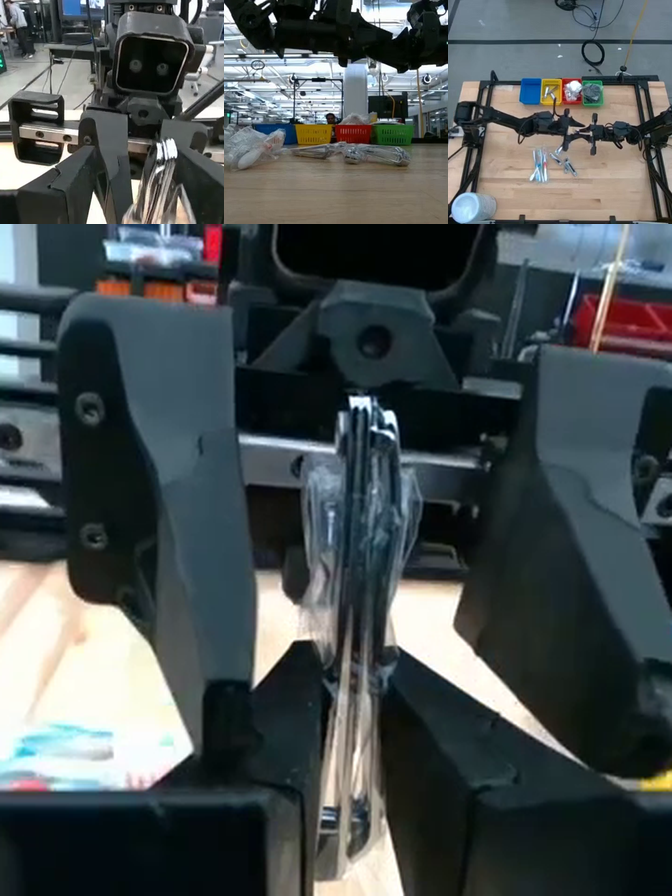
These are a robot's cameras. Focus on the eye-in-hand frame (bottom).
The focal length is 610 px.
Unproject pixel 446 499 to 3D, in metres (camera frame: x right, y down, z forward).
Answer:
(0.024, -0.013, 0.135)

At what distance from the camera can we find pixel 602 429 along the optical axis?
10.3 cm

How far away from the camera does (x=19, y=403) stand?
11.9cm

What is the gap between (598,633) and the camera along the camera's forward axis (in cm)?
7.6

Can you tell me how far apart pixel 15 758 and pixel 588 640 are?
0.957ft

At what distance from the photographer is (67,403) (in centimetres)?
10.2

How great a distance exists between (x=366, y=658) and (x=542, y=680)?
0.081ft

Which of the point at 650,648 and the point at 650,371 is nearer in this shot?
the point at 650,648

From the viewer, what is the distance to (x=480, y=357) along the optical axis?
137mm

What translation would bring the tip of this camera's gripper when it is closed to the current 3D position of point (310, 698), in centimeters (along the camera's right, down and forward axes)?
(-0.4, -0.1, -2.9)

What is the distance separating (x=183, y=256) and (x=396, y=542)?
2.486m

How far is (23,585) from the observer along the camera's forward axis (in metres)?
0.487

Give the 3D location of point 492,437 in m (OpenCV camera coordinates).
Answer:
(0.032, -0.026, 0.131)

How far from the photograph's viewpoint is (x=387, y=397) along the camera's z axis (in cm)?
12.8

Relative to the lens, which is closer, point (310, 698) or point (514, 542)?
point (310, 698)

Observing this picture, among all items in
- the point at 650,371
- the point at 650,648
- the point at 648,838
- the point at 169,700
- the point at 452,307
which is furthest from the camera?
the point at 169,700

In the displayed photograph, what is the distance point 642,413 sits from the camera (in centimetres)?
11.5

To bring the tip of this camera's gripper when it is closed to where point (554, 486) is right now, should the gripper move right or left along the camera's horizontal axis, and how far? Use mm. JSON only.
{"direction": "right", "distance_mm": 31}

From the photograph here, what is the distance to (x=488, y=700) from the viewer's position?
43.4cm

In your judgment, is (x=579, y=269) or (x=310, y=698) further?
(x=579, y=269)

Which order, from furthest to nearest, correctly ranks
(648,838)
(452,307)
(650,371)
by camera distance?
(452,307) > (650,371) > (648,838)

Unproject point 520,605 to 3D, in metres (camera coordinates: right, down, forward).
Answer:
(0.029, 0.007, 0.098)

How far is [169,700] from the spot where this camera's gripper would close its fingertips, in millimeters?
295

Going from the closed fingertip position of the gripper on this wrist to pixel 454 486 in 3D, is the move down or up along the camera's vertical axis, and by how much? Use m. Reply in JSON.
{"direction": "up", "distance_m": 0.035}

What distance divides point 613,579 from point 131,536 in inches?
3.24

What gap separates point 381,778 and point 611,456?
2.43 inches
